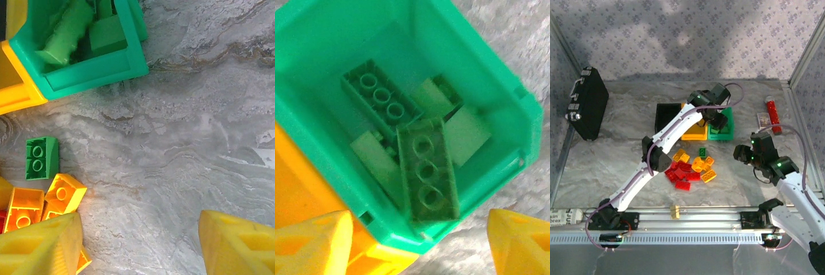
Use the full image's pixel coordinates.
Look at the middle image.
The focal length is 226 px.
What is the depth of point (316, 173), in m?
0.127
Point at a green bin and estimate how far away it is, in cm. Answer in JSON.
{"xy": [316, 40], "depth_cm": 14.9}
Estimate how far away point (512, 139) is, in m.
0.166
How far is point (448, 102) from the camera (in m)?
0.173
